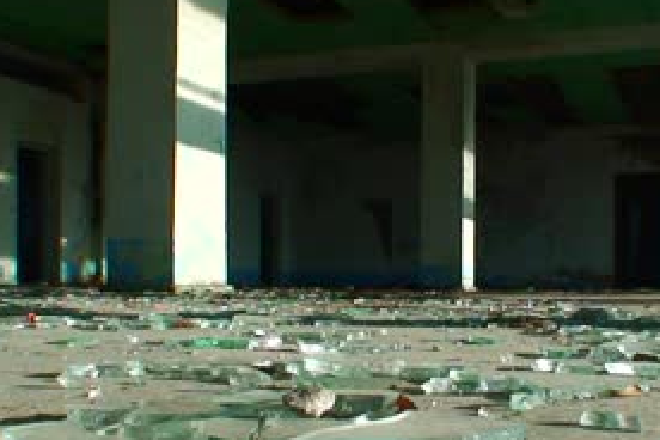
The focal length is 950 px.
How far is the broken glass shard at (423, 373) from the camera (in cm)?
281.0
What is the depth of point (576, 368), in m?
3.08
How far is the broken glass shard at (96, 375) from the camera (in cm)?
273.0
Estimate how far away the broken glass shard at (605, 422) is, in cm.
200.6
